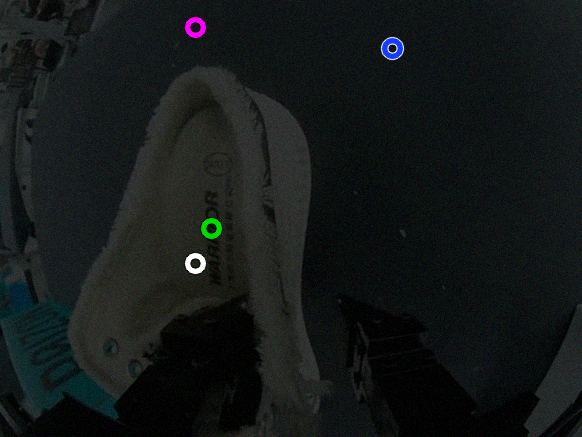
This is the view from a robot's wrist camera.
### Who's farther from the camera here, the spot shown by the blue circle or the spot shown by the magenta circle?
the spot shown by the magenta circle

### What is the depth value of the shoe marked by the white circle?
11.7 centimeters

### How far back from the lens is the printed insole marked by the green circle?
11.5 centimeters

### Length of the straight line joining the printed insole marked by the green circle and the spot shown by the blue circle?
13.7 centimeters

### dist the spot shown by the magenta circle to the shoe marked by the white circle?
16.9 centimeters

